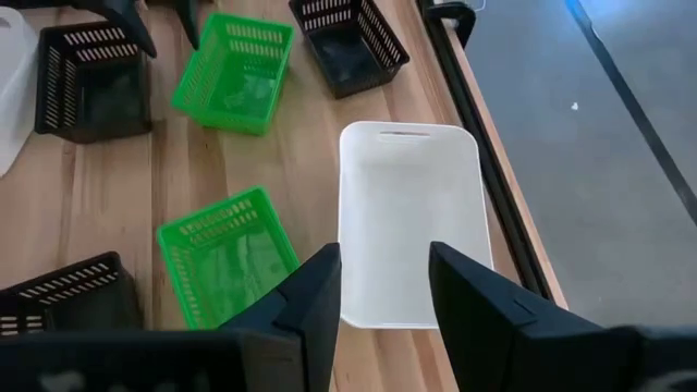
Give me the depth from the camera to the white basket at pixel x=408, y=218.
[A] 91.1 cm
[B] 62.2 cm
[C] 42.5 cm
[C] 42.5 cm
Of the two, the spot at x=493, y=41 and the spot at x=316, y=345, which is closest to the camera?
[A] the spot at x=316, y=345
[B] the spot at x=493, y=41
[A] the spot at x=316, y=345
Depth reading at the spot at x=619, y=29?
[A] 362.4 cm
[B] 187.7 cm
[B] 187.7 cm
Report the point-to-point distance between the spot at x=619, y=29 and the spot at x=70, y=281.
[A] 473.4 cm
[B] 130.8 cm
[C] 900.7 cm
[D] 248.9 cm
[D] 248.9 cm
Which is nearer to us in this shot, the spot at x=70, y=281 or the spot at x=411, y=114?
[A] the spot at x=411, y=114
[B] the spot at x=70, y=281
[B] the spot at x=70, y=281
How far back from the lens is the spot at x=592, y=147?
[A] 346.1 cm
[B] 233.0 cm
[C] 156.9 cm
[C] 156.9 cm
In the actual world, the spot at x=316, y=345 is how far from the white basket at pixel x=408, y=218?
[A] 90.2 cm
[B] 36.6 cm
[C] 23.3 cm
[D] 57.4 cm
[B] 36.6 cm
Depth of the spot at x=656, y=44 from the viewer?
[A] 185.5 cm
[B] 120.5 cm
[A] 185.5 cm
